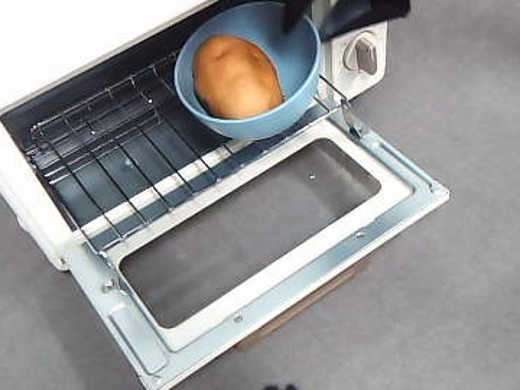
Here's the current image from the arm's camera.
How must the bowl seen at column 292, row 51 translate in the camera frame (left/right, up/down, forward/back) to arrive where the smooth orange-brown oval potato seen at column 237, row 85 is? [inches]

Left by 1.8 in, down by 1.5 in and back by 1.1 in.

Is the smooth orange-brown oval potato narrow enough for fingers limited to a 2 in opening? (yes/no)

No.

